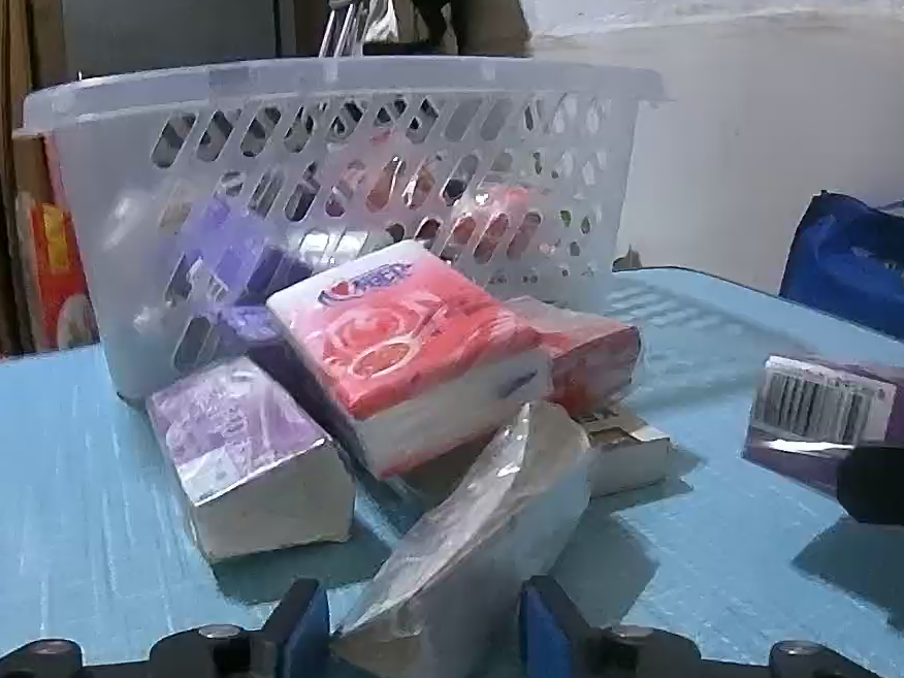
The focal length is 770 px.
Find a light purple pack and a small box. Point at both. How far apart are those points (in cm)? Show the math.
Light purple pack: pixel (248, 455), depth ≈ 19.1 cm
Small box: pixel (624, 450), depth ≈ 22.4 cm
Gap in the image plane ≈ 10.4 cm
Depth gap = 22.4 − 19.1 = 3.3 cm
Distance = √(gap in the image plane² + depth gap²) = √(10.4² + 3.3²) = 10.9 cm
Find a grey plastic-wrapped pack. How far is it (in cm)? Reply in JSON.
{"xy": [475, 548], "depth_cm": 14.7}
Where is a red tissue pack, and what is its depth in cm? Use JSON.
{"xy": [413, 352], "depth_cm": 19.4}
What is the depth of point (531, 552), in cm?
16.0
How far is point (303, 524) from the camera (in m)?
0.194
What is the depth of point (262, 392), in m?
0.213
